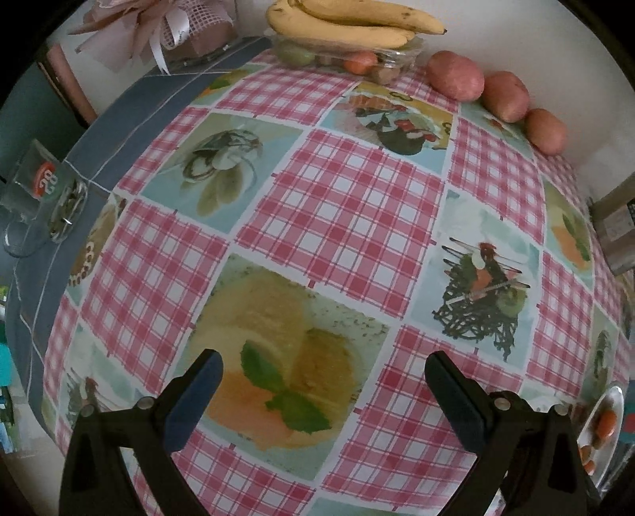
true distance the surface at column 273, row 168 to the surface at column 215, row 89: 17.3 centimeters.
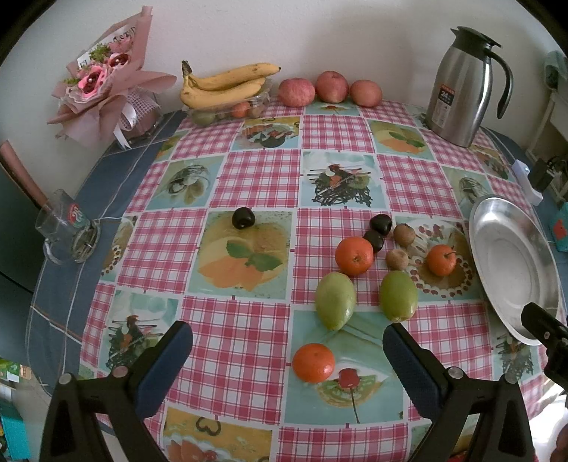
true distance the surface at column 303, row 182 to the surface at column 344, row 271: 15.0 centimeters.
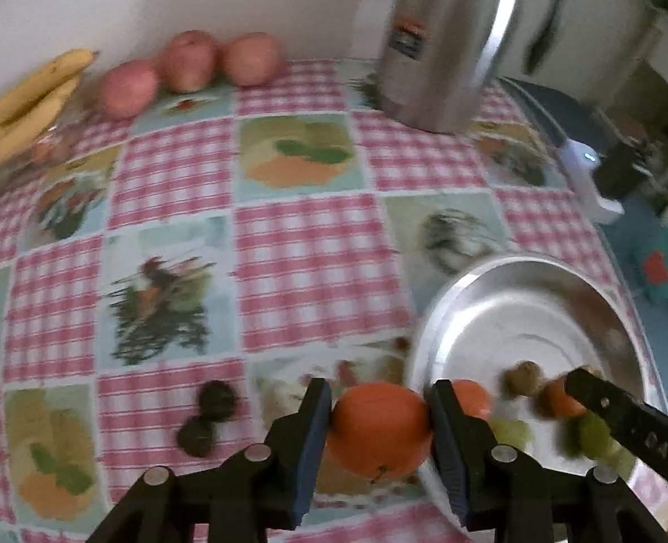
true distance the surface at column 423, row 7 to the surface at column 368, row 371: 32.1 centimeters.
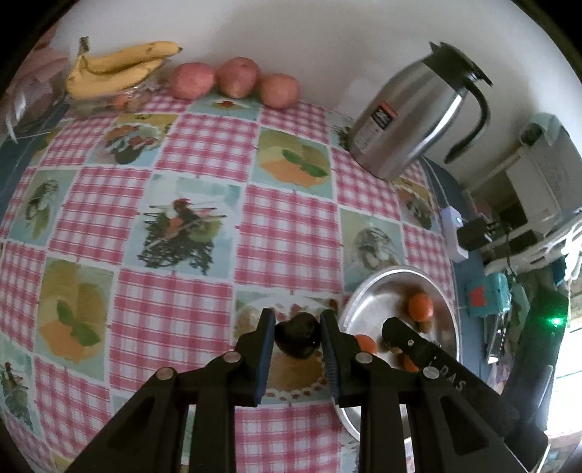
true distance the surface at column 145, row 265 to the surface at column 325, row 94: 42.7 centimeters.
